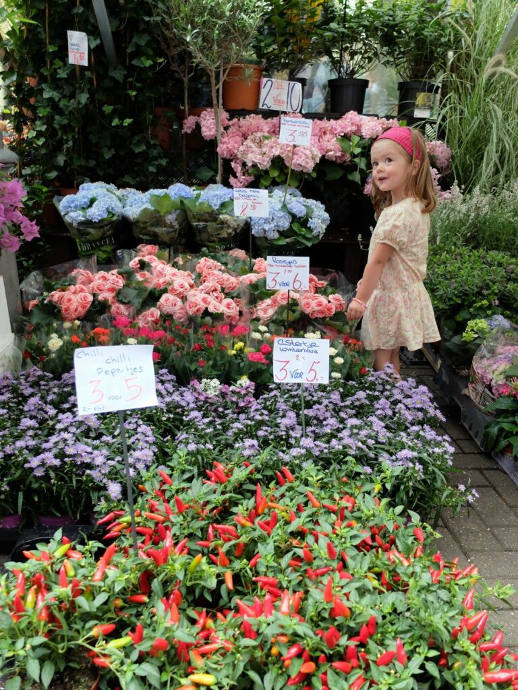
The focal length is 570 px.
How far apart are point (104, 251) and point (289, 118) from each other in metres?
1.39

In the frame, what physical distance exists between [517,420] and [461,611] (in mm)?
1633

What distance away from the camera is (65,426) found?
2.03 metres

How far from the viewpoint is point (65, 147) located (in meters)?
4.21

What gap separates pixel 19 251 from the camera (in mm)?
4406

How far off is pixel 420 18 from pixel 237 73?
1.56m

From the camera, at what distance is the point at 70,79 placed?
13.5 ft

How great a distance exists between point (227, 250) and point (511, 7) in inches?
130

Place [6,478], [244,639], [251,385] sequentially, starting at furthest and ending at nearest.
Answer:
[251,385] > [6,478] > [244,639]

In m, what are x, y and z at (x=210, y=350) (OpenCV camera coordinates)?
(-0.22, 0.03, 2.56)

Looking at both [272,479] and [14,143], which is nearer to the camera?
[272,479]

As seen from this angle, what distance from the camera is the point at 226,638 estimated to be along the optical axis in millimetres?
1174

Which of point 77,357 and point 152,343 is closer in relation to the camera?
point 77,357

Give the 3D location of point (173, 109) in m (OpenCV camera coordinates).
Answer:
(-0.70, -1.93, 4.68)

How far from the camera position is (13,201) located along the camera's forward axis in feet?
6.79

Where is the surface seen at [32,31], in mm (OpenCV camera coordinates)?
(-1591, -2208, 4016)

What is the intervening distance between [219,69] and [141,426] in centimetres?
325

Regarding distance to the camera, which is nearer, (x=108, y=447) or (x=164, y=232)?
(x=108, y=447)

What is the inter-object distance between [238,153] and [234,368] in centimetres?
218

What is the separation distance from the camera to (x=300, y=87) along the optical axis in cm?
353

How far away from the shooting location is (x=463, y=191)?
4707mm

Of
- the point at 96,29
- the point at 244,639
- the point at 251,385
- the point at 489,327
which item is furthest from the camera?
the point at 96,29

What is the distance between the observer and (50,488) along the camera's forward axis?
1.86m
